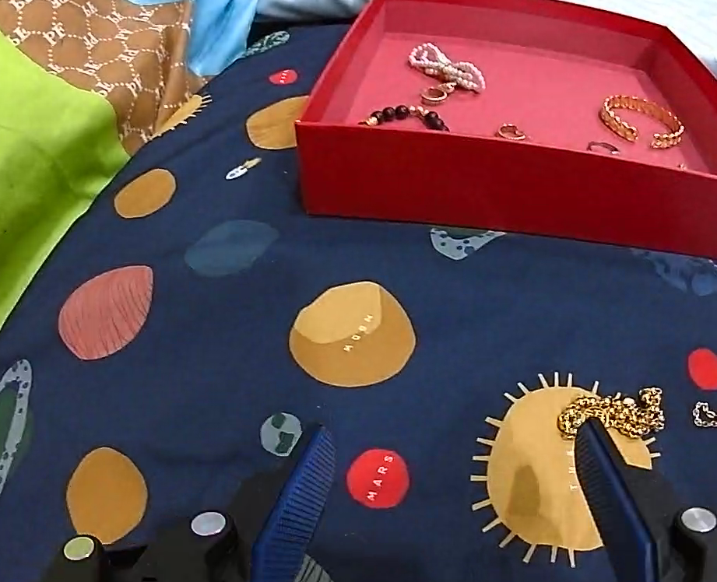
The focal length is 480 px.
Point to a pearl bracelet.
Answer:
(444,64)

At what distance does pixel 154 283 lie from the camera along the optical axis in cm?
19.5

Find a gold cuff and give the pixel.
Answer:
(642, 121)

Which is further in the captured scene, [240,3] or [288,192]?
[240,3]

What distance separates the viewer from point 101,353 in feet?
0.571

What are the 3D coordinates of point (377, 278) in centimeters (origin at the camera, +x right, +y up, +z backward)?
(0.8, 0.5, -19.1)

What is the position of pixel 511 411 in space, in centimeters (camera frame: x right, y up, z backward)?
(5.1, -4.2, -15.3)

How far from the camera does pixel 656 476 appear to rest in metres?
0.078

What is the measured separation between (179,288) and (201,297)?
0.041ft

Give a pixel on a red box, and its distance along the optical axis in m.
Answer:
[528, 197], 0.185 m

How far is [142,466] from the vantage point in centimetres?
14.5

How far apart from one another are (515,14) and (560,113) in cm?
11.7

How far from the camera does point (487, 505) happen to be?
0.441 feet

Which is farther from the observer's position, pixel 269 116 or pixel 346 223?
pixel 269 116

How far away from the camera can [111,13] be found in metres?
0.290

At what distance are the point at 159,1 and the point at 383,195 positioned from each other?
290 millimetres

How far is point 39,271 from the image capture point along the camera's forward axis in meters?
0.209

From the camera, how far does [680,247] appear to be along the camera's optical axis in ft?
0.614

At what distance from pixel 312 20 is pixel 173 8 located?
0.124m

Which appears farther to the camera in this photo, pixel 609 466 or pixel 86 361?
pixel 86 361

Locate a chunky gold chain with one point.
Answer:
[615,410]
